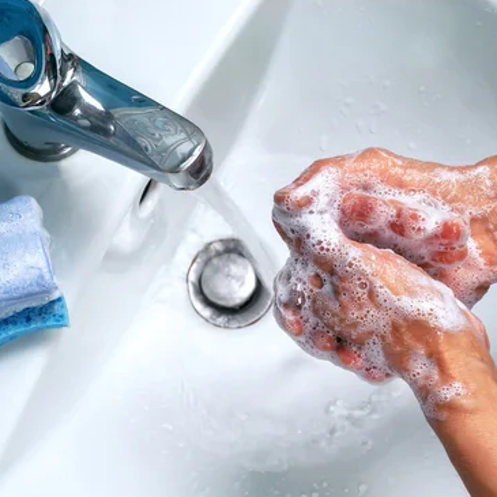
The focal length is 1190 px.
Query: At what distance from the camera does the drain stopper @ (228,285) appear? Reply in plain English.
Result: The camera is separated from the drain stopper @ (228,285) by 80.4 centimeters.
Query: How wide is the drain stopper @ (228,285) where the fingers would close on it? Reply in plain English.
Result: The width across the drain stopper @ (228,285) works out to 6.1 centimeters.
